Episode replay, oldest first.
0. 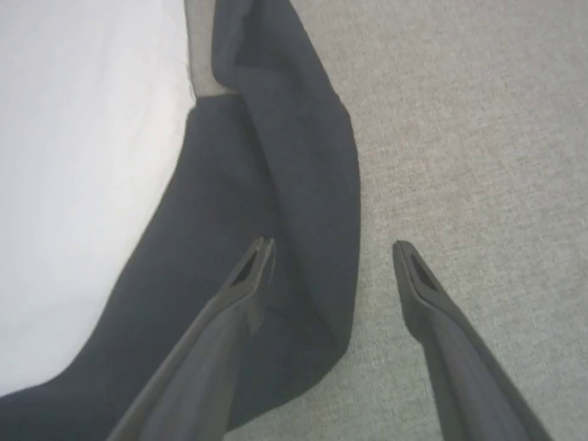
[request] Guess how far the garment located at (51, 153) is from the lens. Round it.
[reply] 0.17 meters.
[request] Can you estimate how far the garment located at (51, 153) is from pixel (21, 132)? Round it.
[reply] 0.03 meters.
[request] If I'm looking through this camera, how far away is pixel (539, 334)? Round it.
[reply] 0.13 meters.
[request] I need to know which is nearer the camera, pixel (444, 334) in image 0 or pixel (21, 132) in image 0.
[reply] Pixel (444, 334) in image 0.
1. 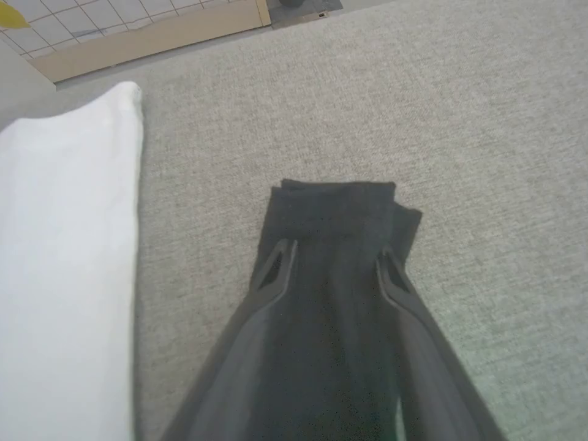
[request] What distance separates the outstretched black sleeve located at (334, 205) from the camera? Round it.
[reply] 0.12 meters.
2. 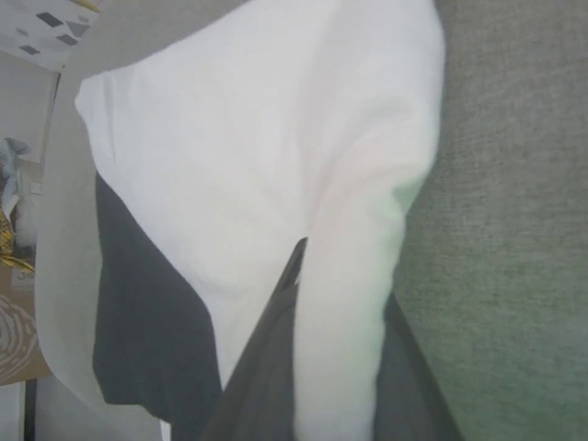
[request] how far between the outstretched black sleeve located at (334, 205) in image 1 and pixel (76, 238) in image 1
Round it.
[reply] 0.10 meters.
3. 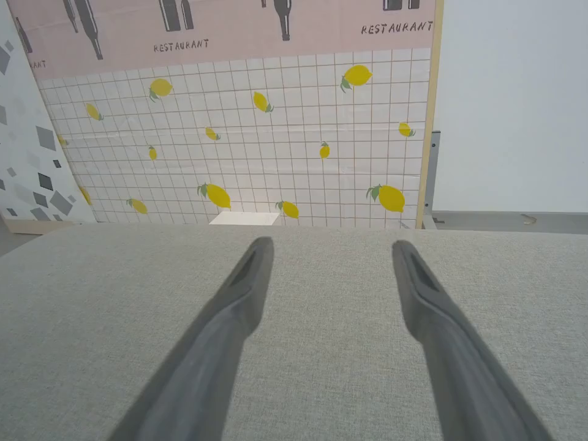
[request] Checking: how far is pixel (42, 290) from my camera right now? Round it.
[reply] 0.40 meters.
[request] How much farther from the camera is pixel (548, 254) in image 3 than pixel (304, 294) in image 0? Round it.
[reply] 0.20 meters.
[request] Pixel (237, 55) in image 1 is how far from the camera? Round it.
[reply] 0.16 meters.
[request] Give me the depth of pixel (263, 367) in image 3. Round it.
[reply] 0.25 meters.
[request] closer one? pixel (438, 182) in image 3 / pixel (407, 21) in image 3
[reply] Pixel (407, 21) in image 3.
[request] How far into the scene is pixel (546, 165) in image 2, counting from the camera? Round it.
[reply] 0.08 meters.
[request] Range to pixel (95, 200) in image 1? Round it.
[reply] 0.13 meters.
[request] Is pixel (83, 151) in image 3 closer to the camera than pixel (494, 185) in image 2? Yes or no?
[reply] No.
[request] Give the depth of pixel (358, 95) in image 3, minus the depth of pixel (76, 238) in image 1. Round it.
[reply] 0.69 meters.
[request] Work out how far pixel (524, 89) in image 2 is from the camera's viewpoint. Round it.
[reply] 0.08 meters.
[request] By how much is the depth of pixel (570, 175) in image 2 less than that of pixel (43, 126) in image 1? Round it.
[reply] 0.08 meters.
